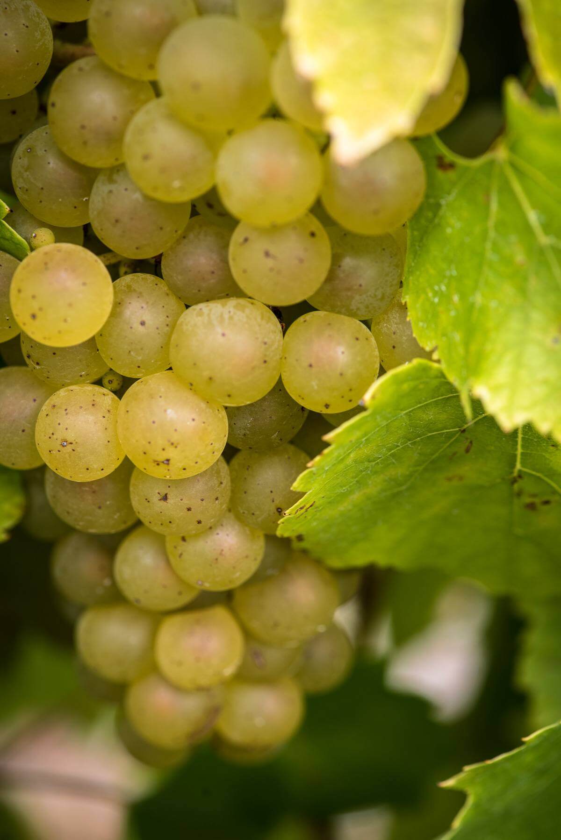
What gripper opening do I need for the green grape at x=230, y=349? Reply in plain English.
It's about 1.5 centimetres across.
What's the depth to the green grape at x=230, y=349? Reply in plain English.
Around 15.3 centimetres.
